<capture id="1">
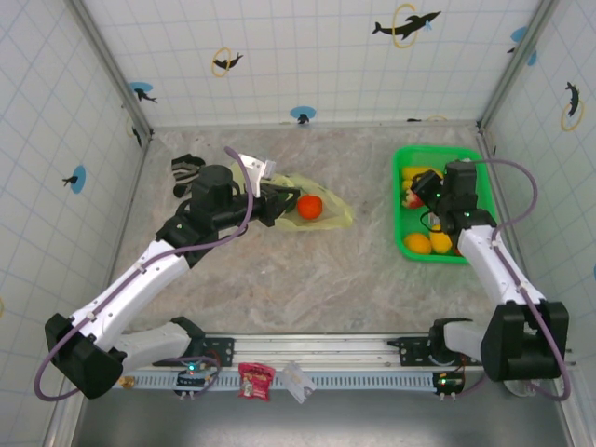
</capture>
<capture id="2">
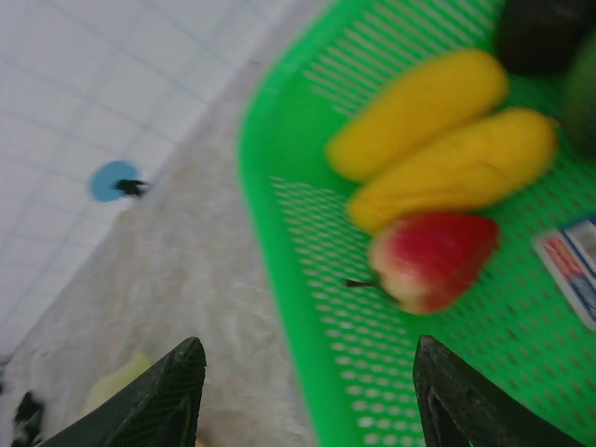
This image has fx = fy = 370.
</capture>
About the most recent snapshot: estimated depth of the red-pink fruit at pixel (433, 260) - 19 cm
